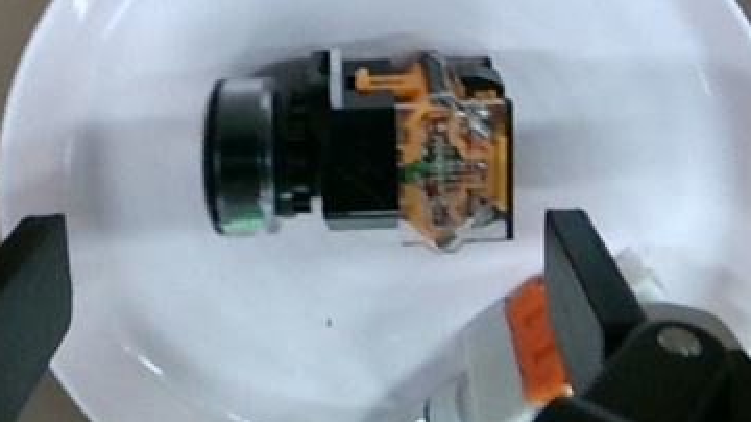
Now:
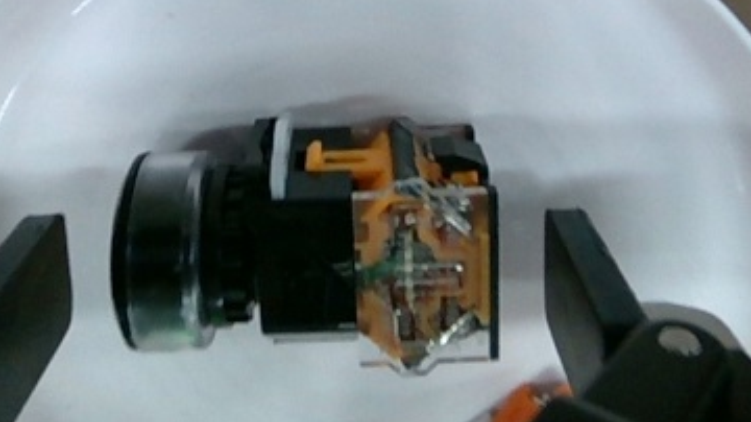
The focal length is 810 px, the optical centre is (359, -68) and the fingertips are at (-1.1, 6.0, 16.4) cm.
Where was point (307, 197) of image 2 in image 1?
[359, 107]
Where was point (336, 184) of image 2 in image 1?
[382, 99]
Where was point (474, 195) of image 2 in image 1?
[494, 105]
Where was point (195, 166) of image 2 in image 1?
[264, 88]
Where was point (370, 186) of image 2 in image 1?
[409, 100]
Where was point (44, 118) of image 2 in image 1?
[138, 55]
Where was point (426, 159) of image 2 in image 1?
[453, 82]
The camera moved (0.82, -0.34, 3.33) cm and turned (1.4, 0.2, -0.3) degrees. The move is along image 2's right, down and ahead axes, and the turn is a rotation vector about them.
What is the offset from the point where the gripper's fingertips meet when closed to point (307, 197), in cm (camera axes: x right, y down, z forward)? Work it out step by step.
Match in image 1: (359, 107)
Lens distortion: small
With the camera's turn undone = (359, 107) rotated by (-1.4, -0.2, 0.3) degrees = (355, 128)
Shift in y = 128 - 197 = -69 px
Pixels from centre = 128 - (-68) = 196 px
Depth = (focal length * move down - pixels from centre * move ahead) / shift = (810 * (-0.34) - 196 * 3.33) / (-69) = (-275.4 - 652.68) / (-69) = -928.08 / (-69) = 13.5 cm
Right of the camera = (x - centre x) * depth / focal length = (307 - 359) * 13.5 / 810 = -0.9 cm
Down from the camera = (y - centre y) * depth / focal length = (197 - (-68)) * 13.5 / 810 = 4.4 cm
Offset = (right, down, depth) - fingertips = (-0.9, 4.4, 13.5) - (-1.1, 6.0, 16.4) = (0.2, -1.6, -2.9) cm
Between the fingers? no
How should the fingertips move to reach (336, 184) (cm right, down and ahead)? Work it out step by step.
Match in image 1: (382, 99)
Lens distortion: small
With the camera's turn undone = (382, 99) rotated by (-1.4, -0.2, 0.3) degrees = (378, 120)
Shift in y = 120 - 184 = -64 px
Pixels from centre = 120 - (-68) = 188 px
Depth = (focal length * move down - pixels from centre * move ahead) / shift = (810 * (-0.34) - 188 * 3.33) / (-64) = (-275.4 - 626.04) / (-64) = -901.44 / (-64) = 14.1 cm
Right of the camera = (x - centre x) * depth / focal length = (336 - 359) * 14.1 / 810 = -0.4 cm
Down from the camera = (y - centre y) * depth / focal length = (184 - (-68)) * 14.1 / 810 = 4.4 cm
Offset = (right, down, depth) - fingertips = (-0.4, 4.4, 14.1) - (-1.1, 6.0, 16.4) = (0.7, -1.6, -2.3) cm
Between the fingers? no
